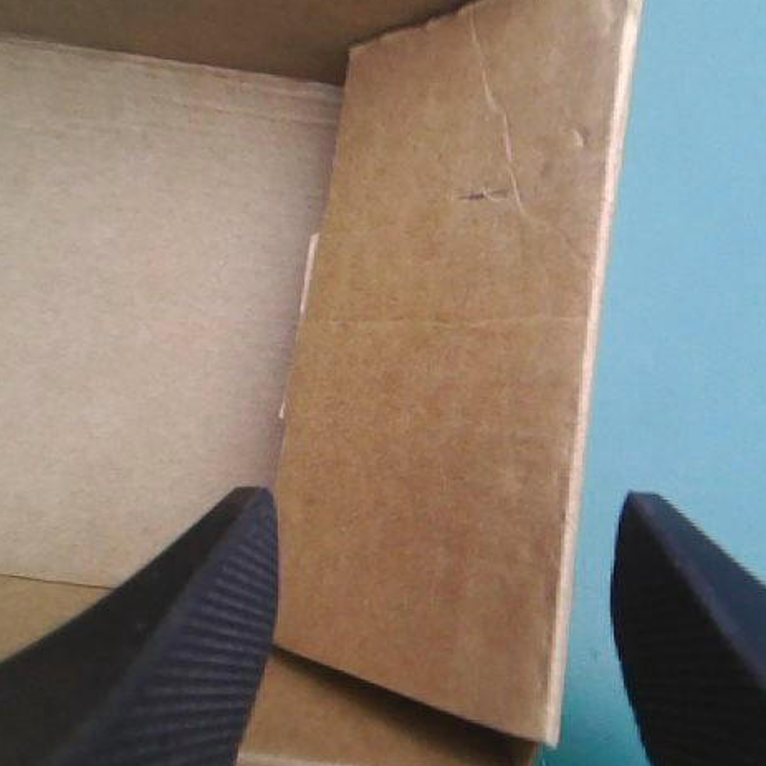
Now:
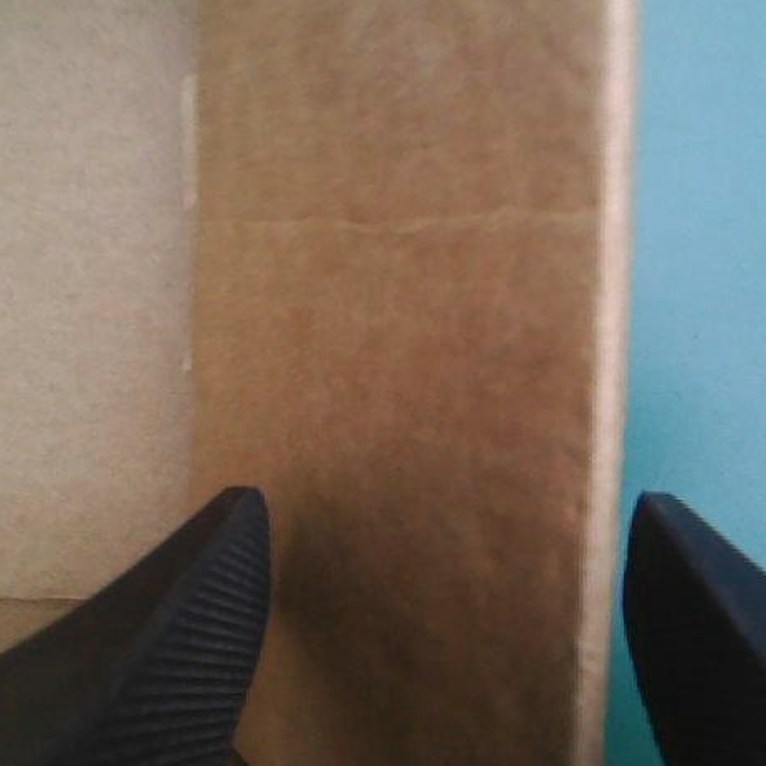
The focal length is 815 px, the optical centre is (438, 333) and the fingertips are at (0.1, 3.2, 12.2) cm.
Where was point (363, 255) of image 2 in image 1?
[443, 339]
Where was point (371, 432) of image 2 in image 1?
[443, 432]
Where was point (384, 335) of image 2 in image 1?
[456, 380]
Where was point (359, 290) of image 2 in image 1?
[439, 358]
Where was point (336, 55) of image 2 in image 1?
[438, 234]
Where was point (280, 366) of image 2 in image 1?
[371, 405]
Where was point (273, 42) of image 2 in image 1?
[390, 221]
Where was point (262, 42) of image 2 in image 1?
[381, 220]
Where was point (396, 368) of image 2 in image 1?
[464, 396]
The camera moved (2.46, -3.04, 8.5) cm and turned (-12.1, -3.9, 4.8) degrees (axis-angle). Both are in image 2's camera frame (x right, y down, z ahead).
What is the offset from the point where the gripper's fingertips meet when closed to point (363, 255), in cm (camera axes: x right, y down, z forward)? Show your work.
Match in image 1: (443, 339)
Lens distortion: small
Corrected for the turn = (443, 339) rotated by (12.1, 3.9, -4.8) degrees = (493, 162)
Shift in x = 493 − 363 = 130 px
Pixels from centre = 493 − 438 = 55 px
Depth = (focal length × move right − pixels from centre × move ahead) ÷ shift = (815 × 2.46 − 55 × 8.5) ÷ 130 = (2004.9 − 467.5) ÷ 130 = 1537.4 ÷ 130 = 11.8 cm
Right of the camera = (x − centre x) × depth ÷ focal length = (363 − 438) × 11.8 ÷ 815 = -1.1 cm
Down from the camera = (y − centre y) × depth ÷ focal length = (255 − 333) × 11.8 ÷ 815 = -1.1 cm
From the fingertips = (right, down, depth) − fingertips = (-1.1, -1.1, 11.8) − (0.1, 3.2, 12.2) = (-1.2, -4.3, -0.4) cm
Would the fingertips close on that exact spot? no
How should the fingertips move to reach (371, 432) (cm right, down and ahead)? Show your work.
Match in image 1: (443, 432)
Lens distortion: small
Corrected for the turn = (443, 432) rotated by (12.1, 3.9, -4.8) degrees = (500, 256)
Shift in y = 256 − 432 = -176 px
Pixels from centre = 256 − 333 = -77 px
Depth = (focal length × move down − pixels from centre × move ahead) ÷ shift = (815 × (-3.04) − (-77) × 8.5) ÷ (-176) = (-2477.6 − (-654.5)) ÷ (-176) = -1823.1 ÷ (-176) = 10.4 cm
Right of the camera = (x − centre x) × depth ÷ focal length = (371 − 438) × 10.4 ÷ 815 = -0.9 cm
Down from the camera = (y − centre y) × depth ÷ focal length = (432 − 333) × 10.4 ÷ 815 = 1.3 cm
From the fingertips = (right, down, depth) − fingertips = (-0.9, 1.3, 10.4) − (0.1, 3.2, 12.2) = (-1.0, -1.9, -1.8) cm
Would the fingertips close on that exact spot? no
